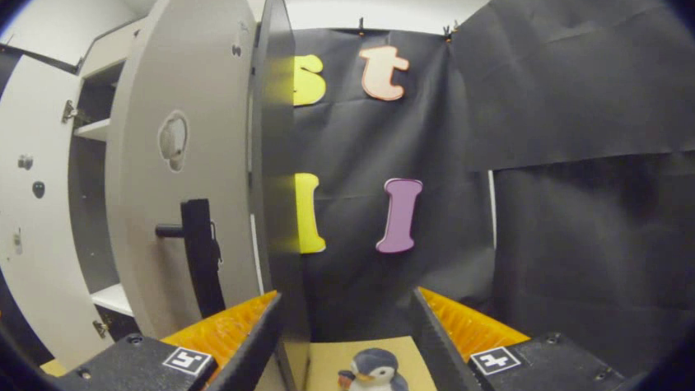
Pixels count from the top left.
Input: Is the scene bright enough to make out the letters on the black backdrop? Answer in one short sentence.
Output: Yes, the scene is lit well enough to see the letters clearly.
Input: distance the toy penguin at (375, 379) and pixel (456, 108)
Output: ~38.4 in
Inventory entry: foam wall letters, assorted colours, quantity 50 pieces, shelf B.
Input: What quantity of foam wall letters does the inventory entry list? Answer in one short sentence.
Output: The entry lists 50 pieces.
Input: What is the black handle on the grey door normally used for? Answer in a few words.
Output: Opening and closing the door
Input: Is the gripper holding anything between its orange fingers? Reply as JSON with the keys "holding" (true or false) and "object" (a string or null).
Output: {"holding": false, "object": null}
